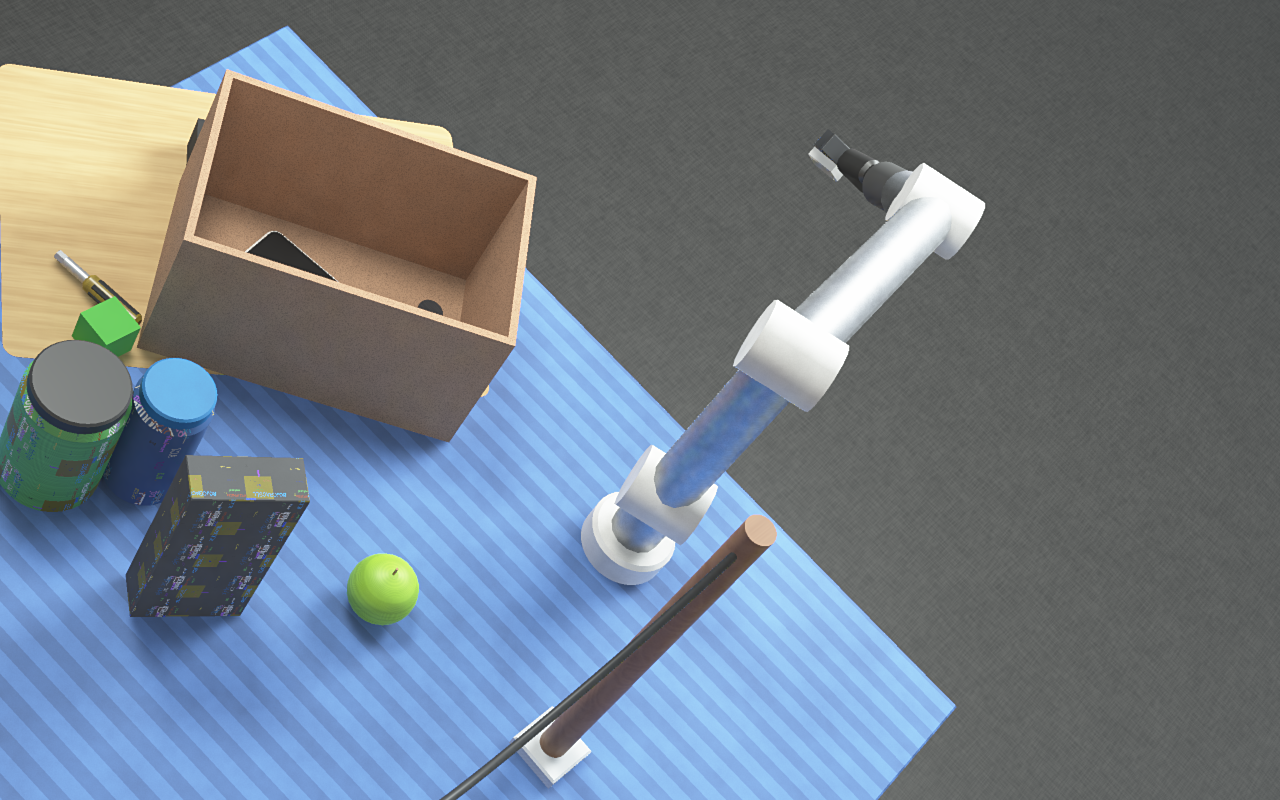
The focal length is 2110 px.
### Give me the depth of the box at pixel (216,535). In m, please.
1.66

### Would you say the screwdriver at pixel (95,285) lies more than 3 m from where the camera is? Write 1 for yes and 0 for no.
0

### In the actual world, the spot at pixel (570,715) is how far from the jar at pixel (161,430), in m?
0.42

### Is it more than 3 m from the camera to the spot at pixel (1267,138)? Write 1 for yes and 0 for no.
1

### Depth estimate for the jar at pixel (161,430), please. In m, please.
1.72

